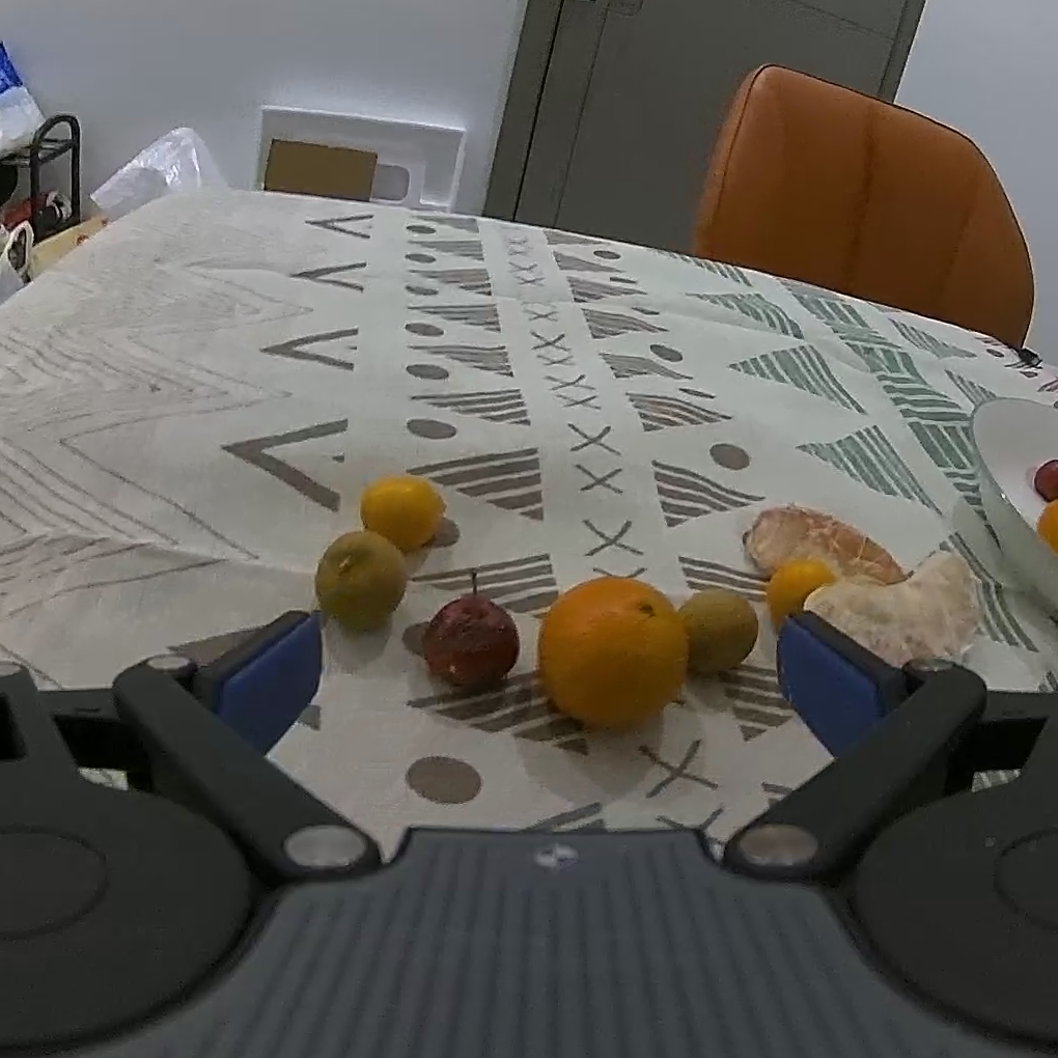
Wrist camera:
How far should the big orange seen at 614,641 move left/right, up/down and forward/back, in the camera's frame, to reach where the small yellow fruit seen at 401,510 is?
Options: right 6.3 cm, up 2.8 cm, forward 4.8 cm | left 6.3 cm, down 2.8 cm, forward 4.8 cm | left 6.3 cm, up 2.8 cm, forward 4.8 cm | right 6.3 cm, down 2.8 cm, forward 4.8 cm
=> left 6.3 cm, up 2.8 cm, forward 4.8 cm
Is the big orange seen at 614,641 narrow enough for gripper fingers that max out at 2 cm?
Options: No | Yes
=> No
